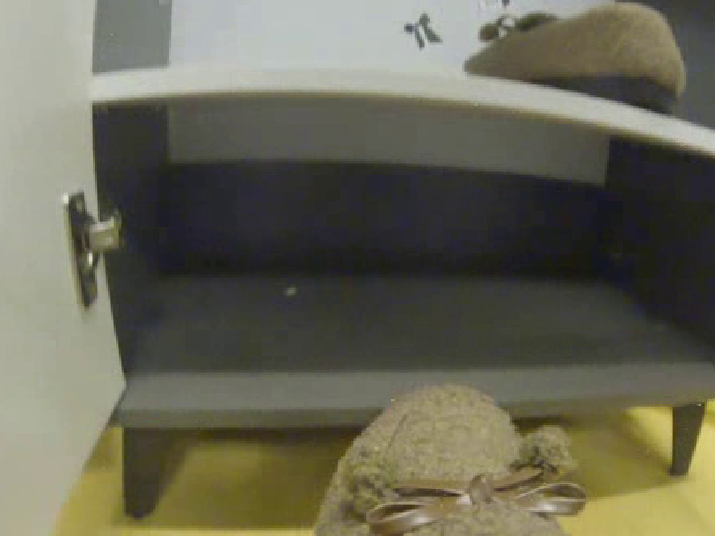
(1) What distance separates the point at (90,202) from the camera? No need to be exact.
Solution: Roughly 25 centimeters.
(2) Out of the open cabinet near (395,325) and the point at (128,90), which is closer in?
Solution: The point at (128,90) is the nearer one.
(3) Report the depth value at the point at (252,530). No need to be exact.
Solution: 32 centimeters from the camera.
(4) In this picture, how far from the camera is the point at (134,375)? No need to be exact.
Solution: Approximately 30 centimeters.
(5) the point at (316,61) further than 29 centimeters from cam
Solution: yes
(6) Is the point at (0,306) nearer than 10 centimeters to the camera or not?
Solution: no
